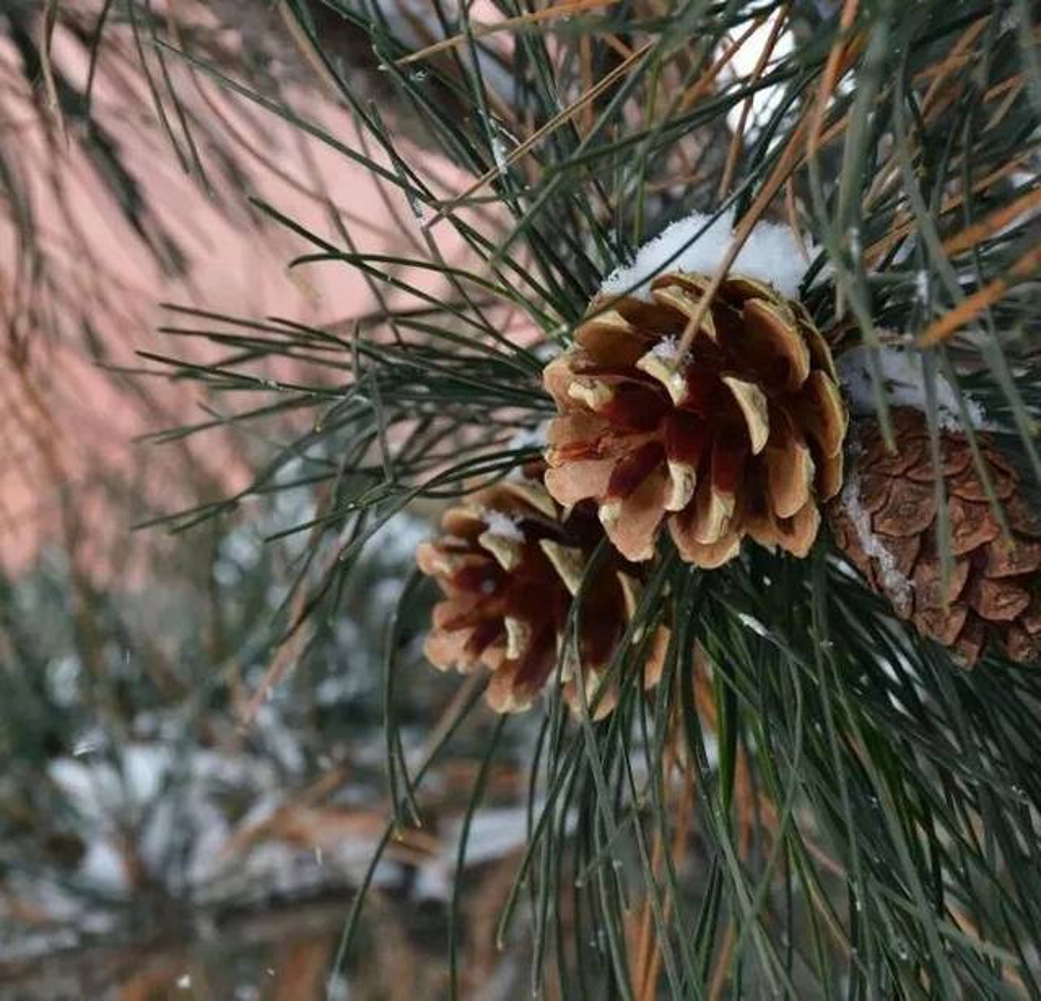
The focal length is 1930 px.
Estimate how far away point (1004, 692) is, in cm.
37.5
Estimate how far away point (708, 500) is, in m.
0.337
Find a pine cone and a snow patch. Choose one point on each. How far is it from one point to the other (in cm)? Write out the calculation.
Pine cone: at (698, 422), depth ≈ 34.0 cm
Snow patch: at (709, 253), depth ≈ 35.5 cm
Gap in the image plane ≈ 3.2 cm
Depth gap = 35.5 − 34.0 = 1.5 cm
Distance = √(gap in the image plane² + depth gap²) = √(3.2² + 1.5²) = 3.5 cm
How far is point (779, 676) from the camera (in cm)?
36.1
